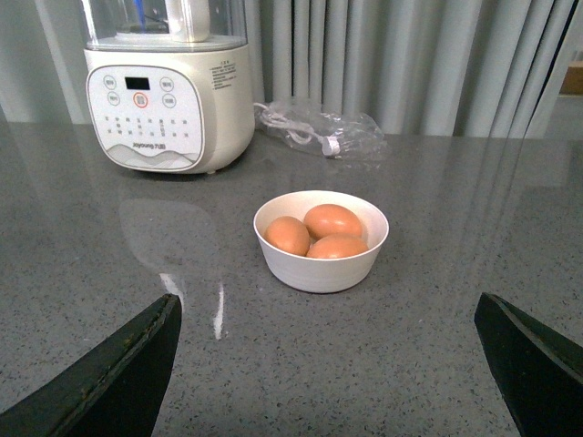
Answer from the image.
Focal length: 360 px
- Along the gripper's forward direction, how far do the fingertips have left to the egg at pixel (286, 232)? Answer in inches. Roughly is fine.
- 8 inches
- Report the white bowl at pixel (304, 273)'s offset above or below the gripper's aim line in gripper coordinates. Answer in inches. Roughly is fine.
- 4 inches down
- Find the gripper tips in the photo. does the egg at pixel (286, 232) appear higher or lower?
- higher
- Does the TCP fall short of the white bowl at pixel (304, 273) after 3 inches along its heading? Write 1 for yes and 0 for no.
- 1
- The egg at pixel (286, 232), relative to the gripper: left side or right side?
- left
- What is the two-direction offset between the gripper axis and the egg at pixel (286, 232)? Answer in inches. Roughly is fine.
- 1 inch left, 4 inches down
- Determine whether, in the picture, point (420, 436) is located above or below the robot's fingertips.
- below
